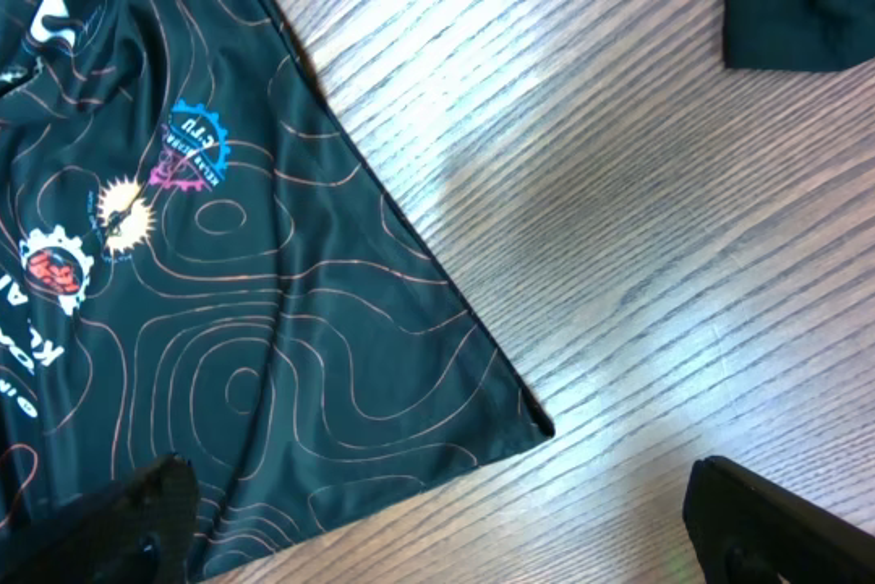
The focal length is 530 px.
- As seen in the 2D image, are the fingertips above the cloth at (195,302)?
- No
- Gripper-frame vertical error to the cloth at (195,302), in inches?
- 1.8 inches down
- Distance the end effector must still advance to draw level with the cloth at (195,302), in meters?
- Around 0.167 meters
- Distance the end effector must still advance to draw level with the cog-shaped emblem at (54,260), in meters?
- Around 0.178 meters
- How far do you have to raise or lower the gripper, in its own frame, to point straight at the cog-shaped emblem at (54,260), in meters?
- 0.027 meters down
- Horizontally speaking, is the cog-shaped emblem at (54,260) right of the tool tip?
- No
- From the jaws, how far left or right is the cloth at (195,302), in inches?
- 5.0 inches to the left
